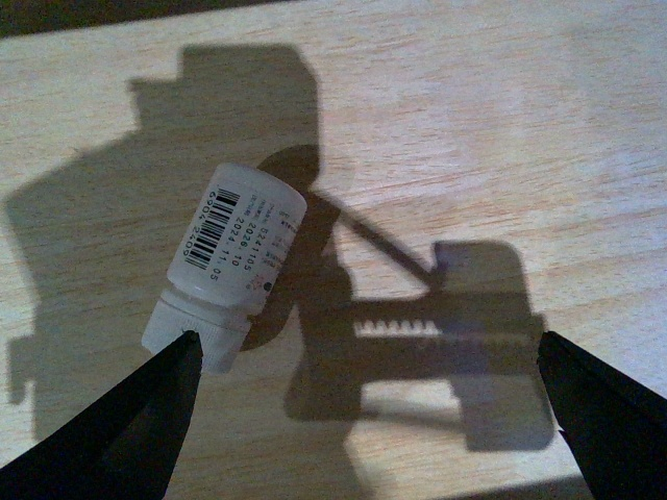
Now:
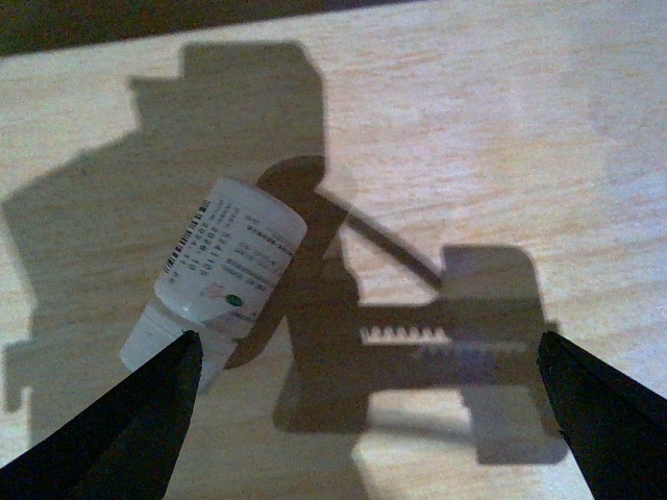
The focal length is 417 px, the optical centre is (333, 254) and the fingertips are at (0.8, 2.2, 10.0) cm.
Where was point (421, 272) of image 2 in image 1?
[413, 267]
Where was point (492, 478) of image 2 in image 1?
[478, 464]
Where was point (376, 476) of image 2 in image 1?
[369, 463]
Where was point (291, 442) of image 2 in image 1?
[294, 427]
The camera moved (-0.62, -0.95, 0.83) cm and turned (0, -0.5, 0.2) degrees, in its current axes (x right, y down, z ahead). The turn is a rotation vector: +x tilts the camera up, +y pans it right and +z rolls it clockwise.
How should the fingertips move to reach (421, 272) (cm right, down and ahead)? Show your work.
Same point in image 1: (413, 267)
Lens distortion: small
With the camera's turn undone = (413, 267) rotated by (0, 0.5, -0.2) degrees = (417, 267)
Shift in y = 267 − 272 = -5 px, too small to triangulate
Depth ≈ 13.3 cm
Right of the camera = (x − centre x) × depth / focal length = (421 − 333) × 13.3 / 417 = 2.8 cm
Down from the camera = (y − centre y) × depth / focal length = (272 − 254) × 13.3 / 417 = 0.6 cm
From the fingertips = (right, down, depth) − fingertips = (2.8, 0.6, 13.3) − (0.8, 2.2, 10.0) = (2.0, -1.6, 3.3) cm
Between the fingers? no
